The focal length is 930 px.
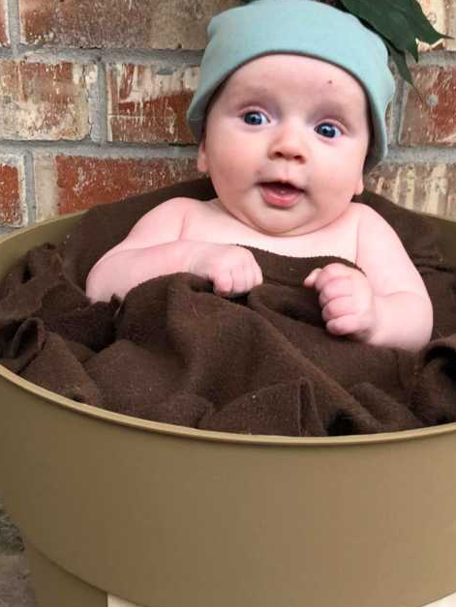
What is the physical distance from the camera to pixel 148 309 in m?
0.80

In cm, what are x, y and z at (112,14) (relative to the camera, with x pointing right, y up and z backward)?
(-12, 31, -101)

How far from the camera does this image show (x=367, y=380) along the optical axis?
30.3 inches

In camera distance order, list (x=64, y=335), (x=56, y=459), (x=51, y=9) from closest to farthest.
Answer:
(x=56, y=459) < (x=64, y=335) < (x=51, y=9)

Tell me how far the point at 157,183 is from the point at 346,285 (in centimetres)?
35

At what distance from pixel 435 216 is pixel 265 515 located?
1.66ft

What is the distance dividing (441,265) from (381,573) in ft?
1.38

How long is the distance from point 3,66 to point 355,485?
670 millimetres

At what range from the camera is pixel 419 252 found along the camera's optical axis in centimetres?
96

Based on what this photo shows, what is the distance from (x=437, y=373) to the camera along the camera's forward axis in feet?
2.34

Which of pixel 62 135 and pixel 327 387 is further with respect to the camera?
pixel 62 135

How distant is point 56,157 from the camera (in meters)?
1.07

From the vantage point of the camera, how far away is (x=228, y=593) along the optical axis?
2.06ft

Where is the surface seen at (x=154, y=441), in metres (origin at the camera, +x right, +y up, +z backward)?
(-0.05, -0.09, -0.59)

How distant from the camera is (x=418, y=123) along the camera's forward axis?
1038 mm

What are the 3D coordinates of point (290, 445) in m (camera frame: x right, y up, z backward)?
(0.04, -0.09, -0.57)

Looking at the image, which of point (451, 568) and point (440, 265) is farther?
point (440, 265)

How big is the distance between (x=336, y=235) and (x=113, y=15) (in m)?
0.35

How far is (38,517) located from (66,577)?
0.20 feet

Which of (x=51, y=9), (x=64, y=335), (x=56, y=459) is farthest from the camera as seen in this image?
(x=51, y=9)

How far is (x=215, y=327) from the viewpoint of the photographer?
2.44 ft

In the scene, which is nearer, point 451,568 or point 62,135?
point 451,568

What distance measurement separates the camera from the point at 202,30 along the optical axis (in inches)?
39.9
